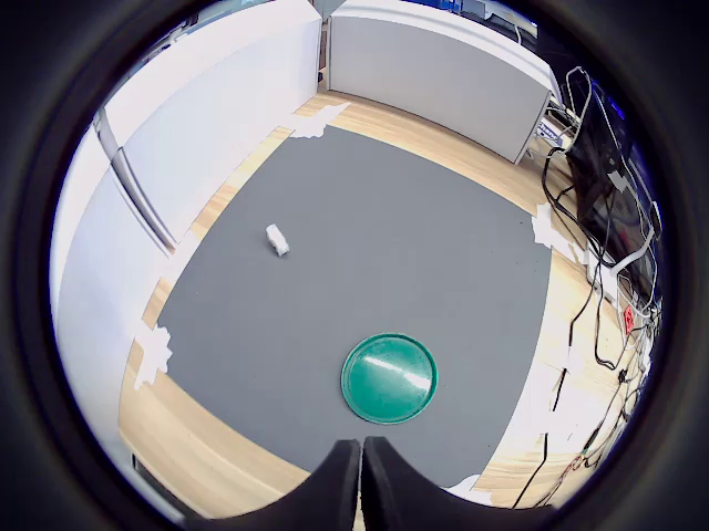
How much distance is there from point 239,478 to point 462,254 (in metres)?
0.345

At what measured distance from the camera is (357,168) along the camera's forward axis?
36.5 cm

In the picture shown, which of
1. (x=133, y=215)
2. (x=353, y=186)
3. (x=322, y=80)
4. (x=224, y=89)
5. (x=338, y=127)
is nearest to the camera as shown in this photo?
(x=133, y=215)

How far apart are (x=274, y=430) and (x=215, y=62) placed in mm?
375

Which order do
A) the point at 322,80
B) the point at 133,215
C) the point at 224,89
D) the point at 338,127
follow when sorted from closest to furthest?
1. the point at 133,215
2. the point at 224,89
3. the point at 338,127
4. the point at 322,80

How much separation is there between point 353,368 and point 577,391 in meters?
0.302

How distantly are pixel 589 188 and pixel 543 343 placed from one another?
0.911ft

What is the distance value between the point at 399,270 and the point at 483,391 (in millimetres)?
153

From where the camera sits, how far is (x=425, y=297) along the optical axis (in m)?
0.302

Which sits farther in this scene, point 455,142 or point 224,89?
point 455,142

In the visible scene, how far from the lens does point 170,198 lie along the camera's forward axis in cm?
26.0

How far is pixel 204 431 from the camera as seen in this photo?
23.3cm

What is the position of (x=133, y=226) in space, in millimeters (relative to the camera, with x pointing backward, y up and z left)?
(-214, 48, 220)

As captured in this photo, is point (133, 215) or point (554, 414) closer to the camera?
point (133, 215)

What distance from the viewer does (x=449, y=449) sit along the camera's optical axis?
240 millimetres

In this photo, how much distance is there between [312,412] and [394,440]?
0.262 feet

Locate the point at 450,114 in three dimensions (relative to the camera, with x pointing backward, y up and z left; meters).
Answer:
(-0.384, 0.239, -0.137)

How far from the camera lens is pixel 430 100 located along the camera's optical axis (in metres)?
0.378

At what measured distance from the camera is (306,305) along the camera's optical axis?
294 mm

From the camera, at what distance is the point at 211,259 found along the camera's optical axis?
1.012 ft

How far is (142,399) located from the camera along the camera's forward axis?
0.233 meters

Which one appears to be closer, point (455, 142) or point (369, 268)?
point (369, 268)

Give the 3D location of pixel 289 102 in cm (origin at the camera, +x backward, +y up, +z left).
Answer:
(-38.5, 25.8, 10.2)
